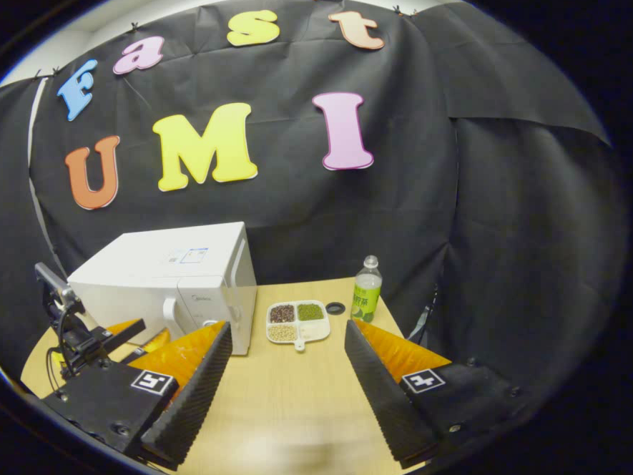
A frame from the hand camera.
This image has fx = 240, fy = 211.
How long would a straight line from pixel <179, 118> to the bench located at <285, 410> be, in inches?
Approx. 37.9 in
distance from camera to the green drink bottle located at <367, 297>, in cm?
Approx. 48.6 cm
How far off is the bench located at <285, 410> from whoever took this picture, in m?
Approx. 0.305 m
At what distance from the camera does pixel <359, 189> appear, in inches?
Approx. 29.8 in
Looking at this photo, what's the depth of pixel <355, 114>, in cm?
Approx. 65.7 cm
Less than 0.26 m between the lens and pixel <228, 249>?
No
